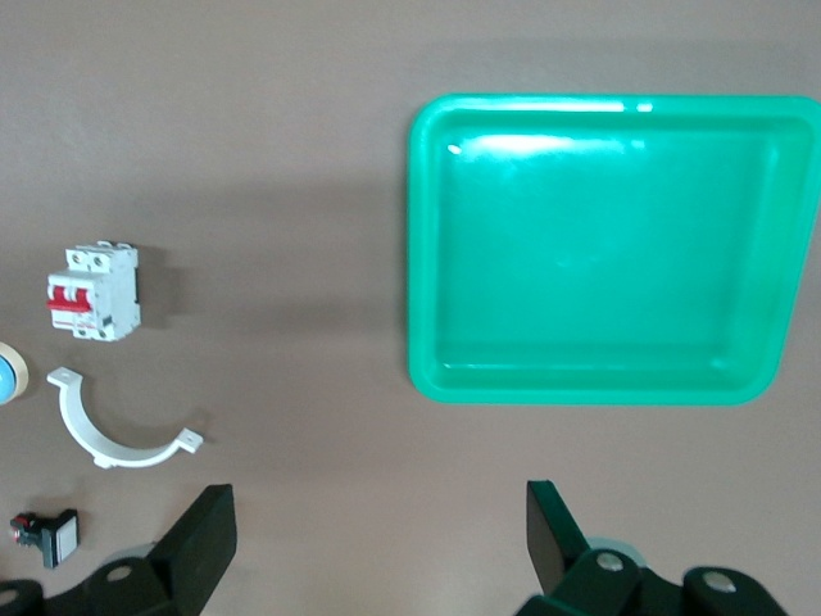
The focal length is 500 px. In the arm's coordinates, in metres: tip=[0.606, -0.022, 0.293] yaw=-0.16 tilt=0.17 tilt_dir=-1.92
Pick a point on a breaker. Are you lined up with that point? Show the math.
Breaker: at (93, 295)
Going straight down, the gripper lands at: (407, 288)
Gap right in the image ≈ -0.250 m
Gap up in the image ≈ 0.007 m
Image right, in the arm's axes = (cos(yaw), sin(yaw)) = (cos(-0.16), sin(-0.16)) = (0.987, -0.159)
Image up, in the arm's axes = (-sin(yaw), cos(yaw)) = (0.159, 0.987)
Move = gap right × image right + gap up × image up = -0.250 × (0.987, -0.159) + 0.007 × (0.159, 0.987) = (-0.246, 0.047) m
New position = tip + move = (0.606, -0.022) + (-0.246, 0.047) = (0.360, 0.025) m
Length of the move = √((-0.246)² + 0.047²) = 0.250 m
Lined up (within 0.02 m)? 0.250 ≥ 0.02, so no
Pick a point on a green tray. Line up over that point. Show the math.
Green tray: at (608, 244)
Going straight down, the gripper lands at: (407, 288)
Gap right in the image ≈ 0.178 m
Gap up in the image ≈ 0.035 m
Image right, in the arm's axes = (cos(yaw), sin(yaw)) = (cos(-0.16), sin(-0.16)) = (0.987, -0.159)
Image up, in the arm's axes = (-sin(yaw), cos(yaw)) = (0.159, 0.987)
Move = gap right × image right + gap up × image up = 0.178 × (0.987, -0.159) + 0.035 × (0.159, 0.987) = (0.181, 0.006) m
New position = tip + move = (0.606, -0.022) + (0.181, 0.006) = (0.787, -0.016) m
Length of the move = √(0.181² + 0.006²) = 0.181 m
Already lined up (within 0.02 m)? 0.181 ≥ 0.02, so no
